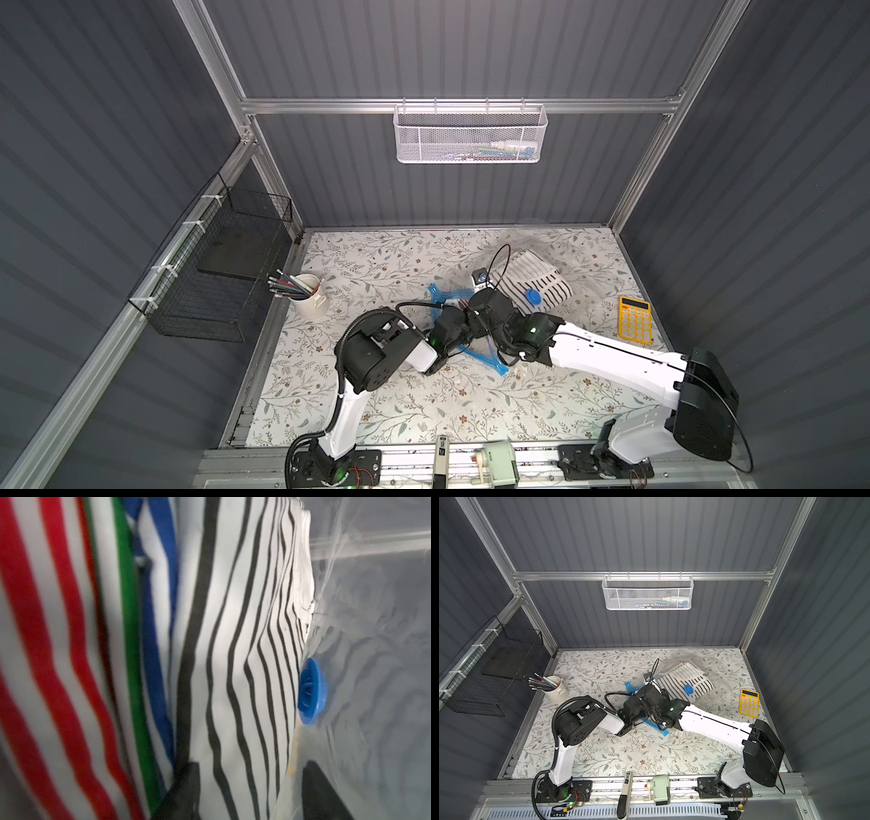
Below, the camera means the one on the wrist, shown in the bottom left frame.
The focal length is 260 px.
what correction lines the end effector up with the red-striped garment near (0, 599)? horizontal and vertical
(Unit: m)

left 0.049; up 0.070

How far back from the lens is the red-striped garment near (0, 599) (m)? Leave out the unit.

0.051

